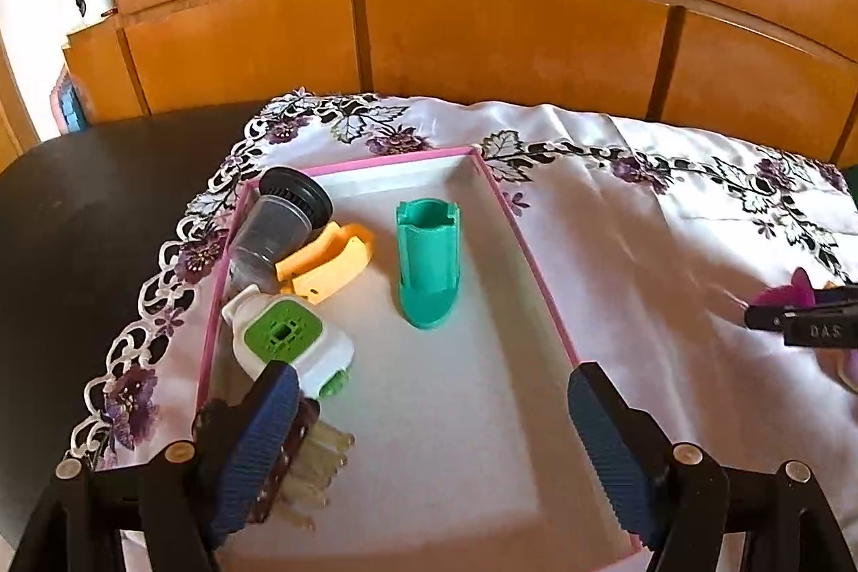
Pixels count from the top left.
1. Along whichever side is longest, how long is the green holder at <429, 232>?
My estimate is 7.4 centimeters.
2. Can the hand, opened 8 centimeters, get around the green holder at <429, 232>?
yep
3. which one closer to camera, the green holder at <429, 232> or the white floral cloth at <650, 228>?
That would be the green holder.
